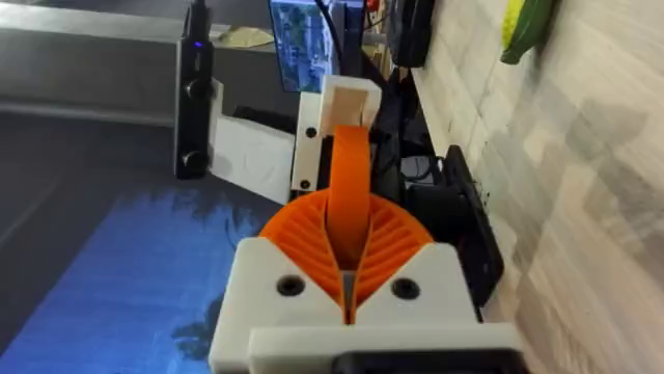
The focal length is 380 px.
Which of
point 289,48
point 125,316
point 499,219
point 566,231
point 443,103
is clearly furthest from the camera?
point 125,316

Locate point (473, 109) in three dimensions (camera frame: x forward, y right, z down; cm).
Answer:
(45.4, 16.4, -8.6)

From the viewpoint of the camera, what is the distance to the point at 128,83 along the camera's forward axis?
110.65 inches

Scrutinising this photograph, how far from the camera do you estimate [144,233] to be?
2.377 metres

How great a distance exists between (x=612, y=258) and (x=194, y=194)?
2622 millimetres

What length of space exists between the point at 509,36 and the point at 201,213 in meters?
2.442

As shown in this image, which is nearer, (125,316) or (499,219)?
(499,219)

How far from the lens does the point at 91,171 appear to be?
2.675 metres

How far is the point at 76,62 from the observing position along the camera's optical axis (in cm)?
274.1

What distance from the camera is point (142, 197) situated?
8.382 ft

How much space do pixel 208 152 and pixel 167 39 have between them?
2703 mm

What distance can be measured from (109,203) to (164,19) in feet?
4.554

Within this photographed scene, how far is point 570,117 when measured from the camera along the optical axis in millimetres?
274

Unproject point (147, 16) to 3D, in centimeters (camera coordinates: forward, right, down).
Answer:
(297.1, -147.8, -129.5)

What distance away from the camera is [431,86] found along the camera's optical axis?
0.655m

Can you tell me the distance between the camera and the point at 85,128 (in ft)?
9.614

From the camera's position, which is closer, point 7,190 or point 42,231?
point 42,231

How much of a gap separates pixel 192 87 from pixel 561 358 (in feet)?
1.146

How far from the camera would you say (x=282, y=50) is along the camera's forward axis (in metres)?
1.475

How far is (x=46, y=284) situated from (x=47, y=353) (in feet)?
1.380

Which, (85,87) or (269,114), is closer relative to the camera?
(269,114)

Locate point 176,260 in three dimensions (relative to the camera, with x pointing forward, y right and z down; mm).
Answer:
(2275, -956, 474)

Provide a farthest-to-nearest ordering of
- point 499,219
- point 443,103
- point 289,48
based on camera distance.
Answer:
point 289,48 → point 443,103 → point 499,219
